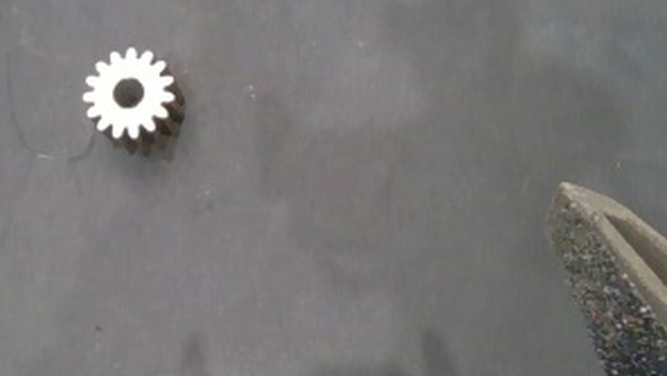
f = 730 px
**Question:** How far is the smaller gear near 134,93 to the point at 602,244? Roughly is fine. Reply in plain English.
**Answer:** Measured in 3D, the distance from the smaller gear near 134,93 to the point at 602,244 is 25 cm.

